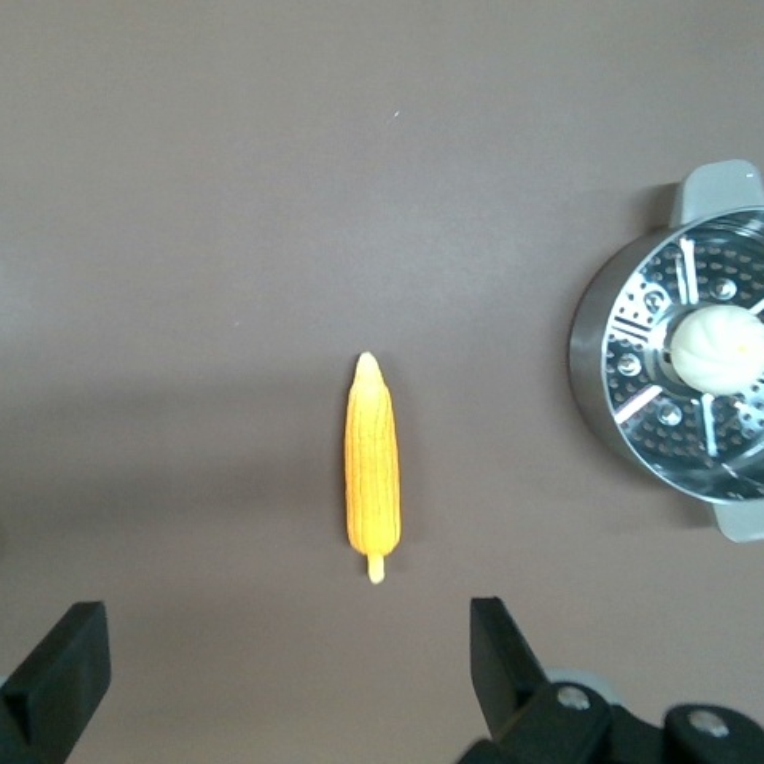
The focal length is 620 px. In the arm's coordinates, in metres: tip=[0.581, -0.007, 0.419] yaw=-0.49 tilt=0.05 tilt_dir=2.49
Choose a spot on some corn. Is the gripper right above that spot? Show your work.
Corn: at (371, 449)
Going straight down, the gripper lands at: (339, 400)
Error right in the image ≈ 0.030 m
Error up in the image ≈ -0.041 m
Image right, in the arm's axes = (cos(yaw), sin(yaw)) = (cos(-0.49), sin(-0.49)) = (0.882, -0.471)
Image up, in the arm's axes = (-sin(yaw), cos(yaw)) = (0.471, 0.882)
Move = error right × image right + error up × image up = 0.030 × (0.882, -0.471) + (-0.041) × (0.471, 0.882) = (0.007, -0.050) m
Target = tip + move = (0.581, -0.007) + (0.007, -0.050) = (0.588, -0.057) m
Length of the move = √(0.007² + (-0.050)²) = 0.050 m
Lined up (within 0.02 m)? 0.050 ≥ 0.02, so no
